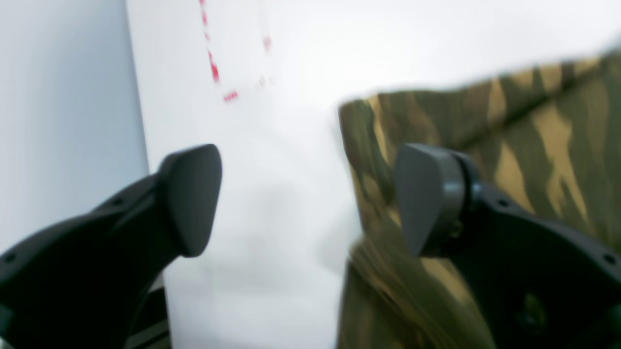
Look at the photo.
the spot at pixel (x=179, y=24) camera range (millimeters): 336
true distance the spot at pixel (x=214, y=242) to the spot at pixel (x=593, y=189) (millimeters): 320
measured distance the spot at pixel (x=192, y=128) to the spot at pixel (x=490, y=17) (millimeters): 307
